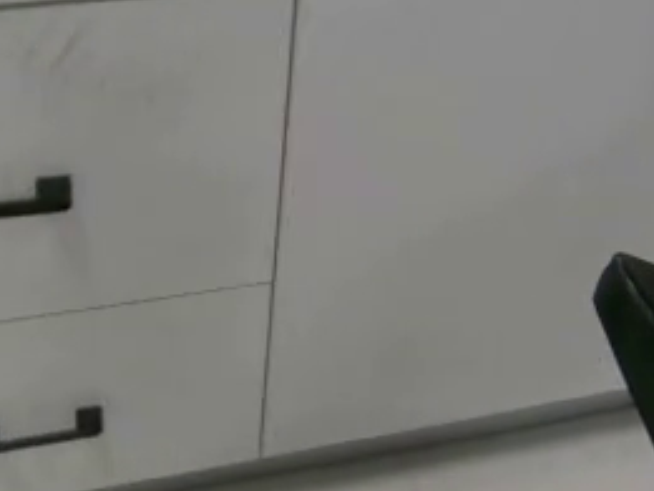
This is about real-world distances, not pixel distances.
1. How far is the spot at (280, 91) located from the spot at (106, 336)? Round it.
About 22 centimeters
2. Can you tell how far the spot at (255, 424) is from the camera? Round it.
About 69 centimeters
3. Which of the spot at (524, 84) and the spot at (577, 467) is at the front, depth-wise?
The spot at (524, 84)
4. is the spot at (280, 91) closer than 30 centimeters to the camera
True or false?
False
